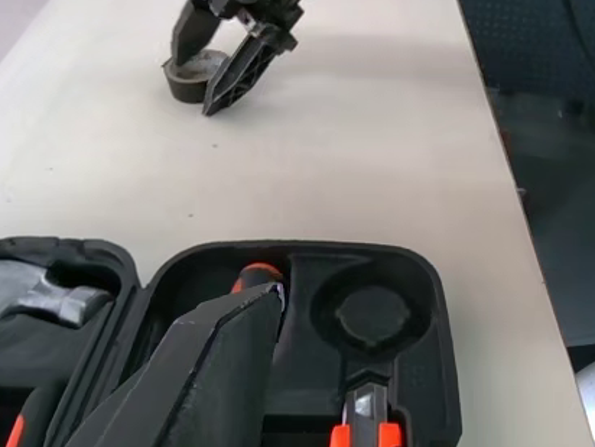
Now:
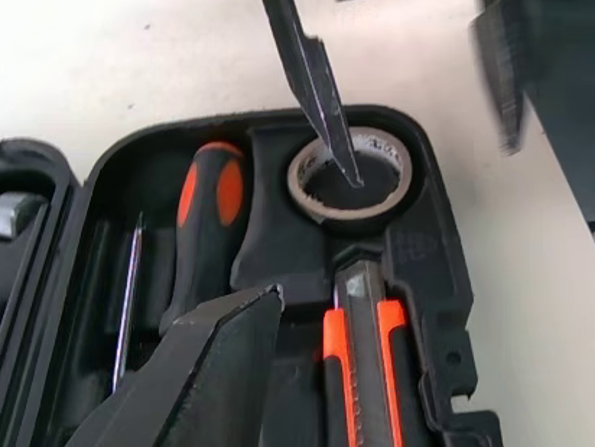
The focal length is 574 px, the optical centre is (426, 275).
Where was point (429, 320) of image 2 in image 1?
[422, 446]
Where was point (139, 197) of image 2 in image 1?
[189, 302]
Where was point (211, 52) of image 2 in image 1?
[266, 178]
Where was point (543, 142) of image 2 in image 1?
[541, 287]
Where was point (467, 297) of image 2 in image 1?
[456, 429]
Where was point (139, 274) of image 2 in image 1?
hidden
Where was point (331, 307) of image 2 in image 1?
[339, 422]
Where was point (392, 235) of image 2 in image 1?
[399, 364]
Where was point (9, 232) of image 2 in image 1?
[77, 320]
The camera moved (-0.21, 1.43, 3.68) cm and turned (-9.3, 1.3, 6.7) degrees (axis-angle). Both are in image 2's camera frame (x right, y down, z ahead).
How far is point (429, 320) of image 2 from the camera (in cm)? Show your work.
Same point in image 1: (422, 446)
Lens distortion: small
With the camera's turn undone = (422, 446) rotated by (9.3, -1.3, -6.7) degrees = (423, 349)
Shift in y = 349 - 320 = 29 px
Pixels from centre = 349 - 275 = 74 px
Depth = (focal length · move down - pixels from centre · move ahead) / shift = (574 · 1.43 - 74 · 3.68) / 29 = (820.82 - 272.32) / 29 = 548.5 / 29 = 18.9 cm
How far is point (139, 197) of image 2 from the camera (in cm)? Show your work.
Same point in image 1: (189, 302)
Lens distortion: small
With the camera's turn undone = (189, 302) rotated by (9.3, -1.3, -6.7) degrees = (173, 237)
Shift in y = 237 - 197 = 40 px
Pixels from centre = 237 - 275 = -38 px
Depth = (focal length · move down - pixels from centre · move ahead) / shift = (574 · 1.43 - (-38) · 3.68) / 40 = (820.82 - (-139.84)) / 40 = 960.66 / 40 = 24.0 cm
